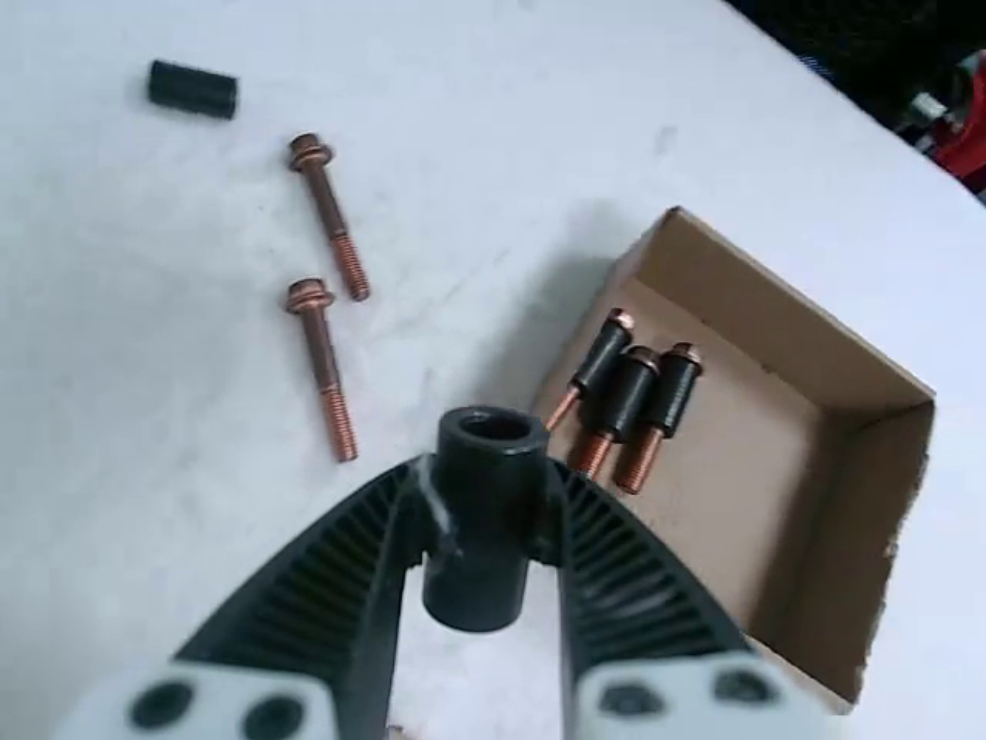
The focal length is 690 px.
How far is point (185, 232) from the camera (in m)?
0.29
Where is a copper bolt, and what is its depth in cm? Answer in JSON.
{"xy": [310, 154], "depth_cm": 30.2}
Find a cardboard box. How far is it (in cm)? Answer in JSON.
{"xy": [781, 489], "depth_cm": 34.1}
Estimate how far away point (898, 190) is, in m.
0.44
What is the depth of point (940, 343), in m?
0.41
